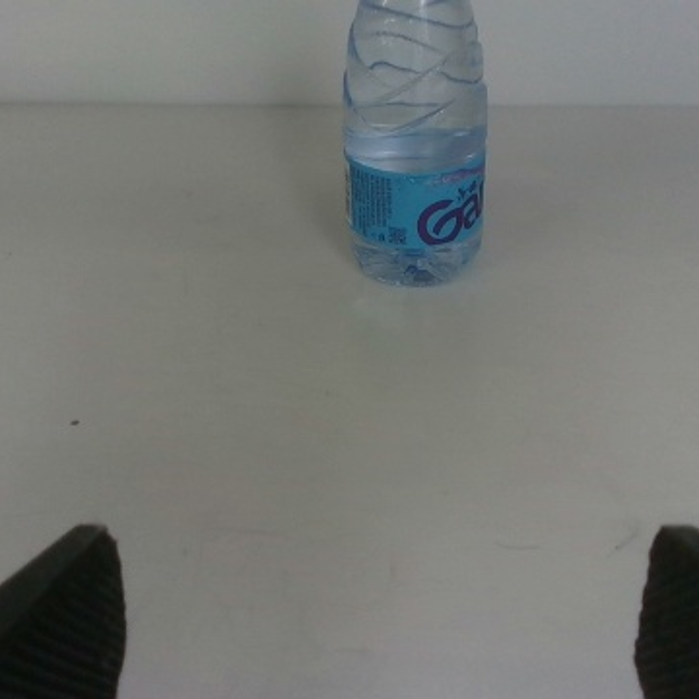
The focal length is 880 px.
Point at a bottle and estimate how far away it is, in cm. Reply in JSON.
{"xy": [412, 86], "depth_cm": 37.8}
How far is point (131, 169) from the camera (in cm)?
54.9
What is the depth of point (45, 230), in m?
0.490
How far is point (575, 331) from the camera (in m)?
0.392
